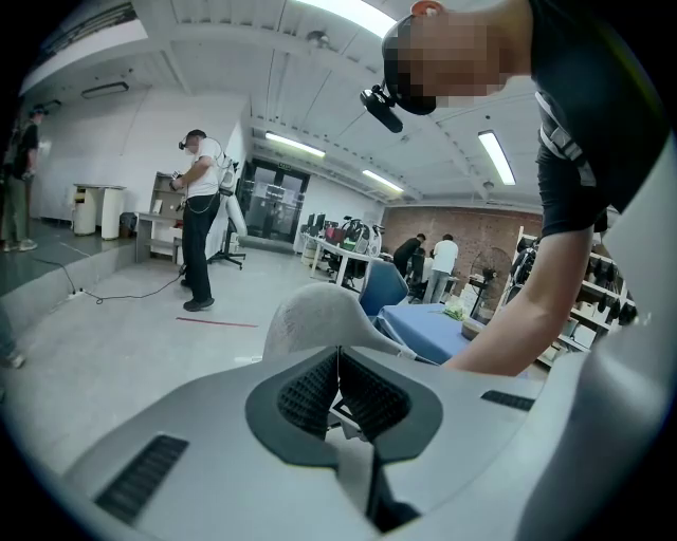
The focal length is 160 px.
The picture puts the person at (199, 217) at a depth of 107 centimetres.
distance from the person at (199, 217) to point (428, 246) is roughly 500 centimetres
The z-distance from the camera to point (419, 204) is 456 centimetres.
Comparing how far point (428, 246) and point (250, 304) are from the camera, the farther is point (428, 246).
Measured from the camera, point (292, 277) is 294 centimetres away.
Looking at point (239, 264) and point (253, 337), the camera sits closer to point (253, 337).
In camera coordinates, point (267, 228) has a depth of 489 centimetres.
